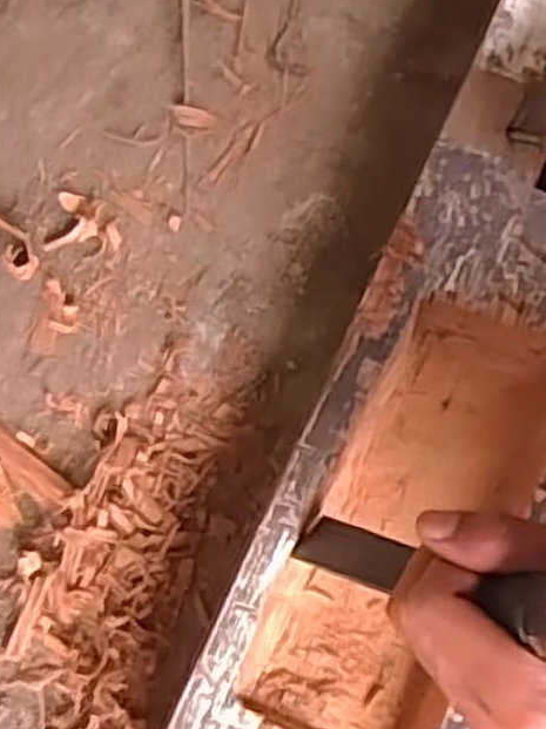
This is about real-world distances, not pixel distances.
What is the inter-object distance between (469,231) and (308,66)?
0.512ft

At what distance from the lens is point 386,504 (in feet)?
1.623

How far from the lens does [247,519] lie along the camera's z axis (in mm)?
521

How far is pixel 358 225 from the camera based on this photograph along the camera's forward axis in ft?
1.818

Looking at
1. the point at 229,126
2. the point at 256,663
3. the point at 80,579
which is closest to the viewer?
the point at 256,663

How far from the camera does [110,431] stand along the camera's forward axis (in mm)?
518

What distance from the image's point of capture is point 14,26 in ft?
1.838

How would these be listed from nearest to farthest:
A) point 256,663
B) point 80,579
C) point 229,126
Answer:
point 256,663
point 80,579
point 229,126

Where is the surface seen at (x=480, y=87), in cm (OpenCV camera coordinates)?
(11.3, -15.1, 50.6)

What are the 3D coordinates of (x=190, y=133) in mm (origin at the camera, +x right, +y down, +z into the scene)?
(-49, -138, 550)

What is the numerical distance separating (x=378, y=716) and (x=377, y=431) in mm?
138

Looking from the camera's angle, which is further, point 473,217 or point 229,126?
point 229,126

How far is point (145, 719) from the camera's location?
493 mm

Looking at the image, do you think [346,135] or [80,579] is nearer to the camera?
[80,579]

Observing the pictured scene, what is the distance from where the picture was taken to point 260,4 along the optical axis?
1.863 feet

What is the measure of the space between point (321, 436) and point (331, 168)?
0.176m

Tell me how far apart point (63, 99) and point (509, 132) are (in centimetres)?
25.9

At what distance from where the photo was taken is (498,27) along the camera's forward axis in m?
0.513

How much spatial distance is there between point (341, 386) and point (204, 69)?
22.0cm

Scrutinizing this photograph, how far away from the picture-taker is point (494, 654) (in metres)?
0.322

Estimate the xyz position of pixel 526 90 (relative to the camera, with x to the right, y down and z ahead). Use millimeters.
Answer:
(137, -149, 508)

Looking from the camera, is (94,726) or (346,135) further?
(346,135)

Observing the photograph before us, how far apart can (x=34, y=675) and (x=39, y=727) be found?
25mm
